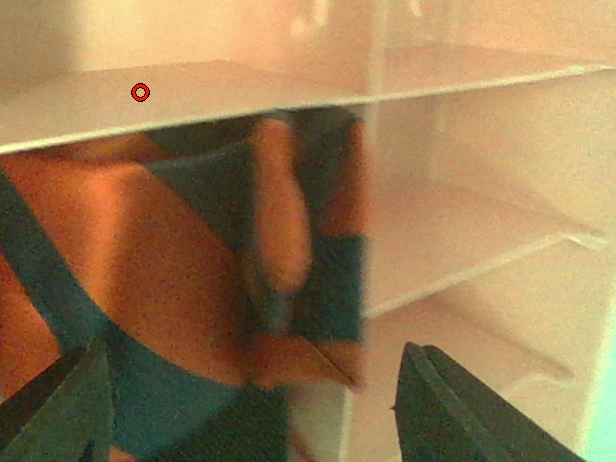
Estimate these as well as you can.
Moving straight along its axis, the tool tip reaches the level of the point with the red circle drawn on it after 5.6 cm.
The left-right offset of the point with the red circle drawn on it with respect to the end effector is 2.6 cm to the left.
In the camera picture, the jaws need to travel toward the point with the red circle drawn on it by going up.
